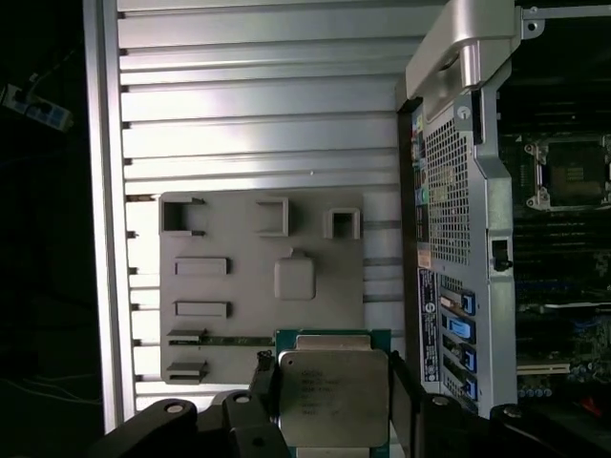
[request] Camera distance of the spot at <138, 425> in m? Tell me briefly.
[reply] Estimated at 0.092 meters.
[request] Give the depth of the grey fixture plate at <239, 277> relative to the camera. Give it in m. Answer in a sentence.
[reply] It's about 0.403 meters away.
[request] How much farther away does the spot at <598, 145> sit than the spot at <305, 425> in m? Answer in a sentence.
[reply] It's 0.241 meters deeper.
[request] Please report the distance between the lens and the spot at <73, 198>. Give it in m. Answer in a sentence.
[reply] The spot at <73, 198> sits about 1.223 meters away.
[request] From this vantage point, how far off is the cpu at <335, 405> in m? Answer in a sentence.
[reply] I'd say 0.141 meters.
